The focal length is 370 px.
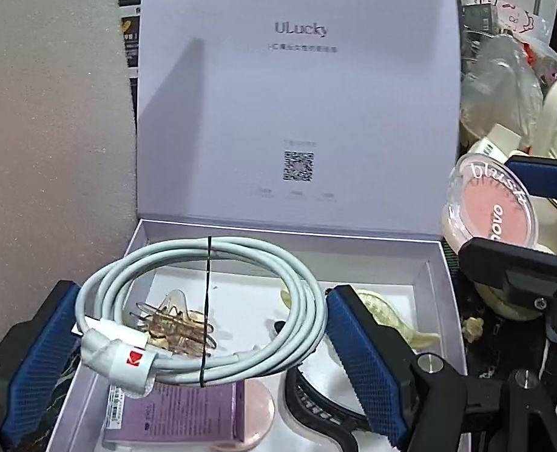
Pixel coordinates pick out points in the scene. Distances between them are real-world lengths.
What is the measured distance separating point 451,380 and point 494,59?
0.32 metres

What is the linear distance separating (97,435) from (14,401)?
18.2 cm

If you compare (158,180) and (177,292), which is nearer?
(158,180)

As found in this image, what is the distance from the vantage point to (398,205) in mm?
249

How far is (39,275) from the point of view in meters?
0.18

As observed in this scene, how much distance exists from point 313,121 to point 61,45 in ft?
0.52

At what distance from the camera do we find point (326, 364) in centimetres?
25.0

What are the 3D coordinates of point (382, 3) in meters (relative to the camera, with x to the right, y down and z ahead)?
(0.076, -0.142, 0.209)

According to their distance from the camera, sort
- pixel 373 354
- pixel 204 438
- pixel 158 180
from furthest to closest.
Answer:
pixel 158 180 → pixel 204 438 → pixel 373 354

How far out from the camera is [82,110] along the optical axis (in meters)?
0.17

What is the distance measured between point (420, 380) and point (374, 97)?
0.631 ft

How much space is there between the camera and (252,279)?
0.964 feet

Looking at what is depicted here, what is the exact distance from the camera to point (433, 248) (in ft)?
0.85

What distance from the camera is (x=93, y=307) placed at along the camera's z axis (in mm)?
112

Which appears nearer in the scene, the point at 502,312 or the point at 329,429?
the point at 329,429

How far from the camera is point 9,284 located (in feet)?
0.54

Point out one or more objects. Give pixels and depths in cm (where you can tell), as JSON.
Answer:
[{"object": "black hair clip", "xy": [324, 408], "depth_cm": 21.2}, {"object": "coiled white cable", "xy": [252, 247]}, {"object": "purple carton", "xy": [173, 414], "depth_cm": 18.6}, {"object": "open lilac box", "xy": [449, 323], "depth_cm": 22.4}]

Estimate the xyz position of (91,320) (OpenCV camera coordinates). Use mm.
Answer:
(-53, 29, 96)
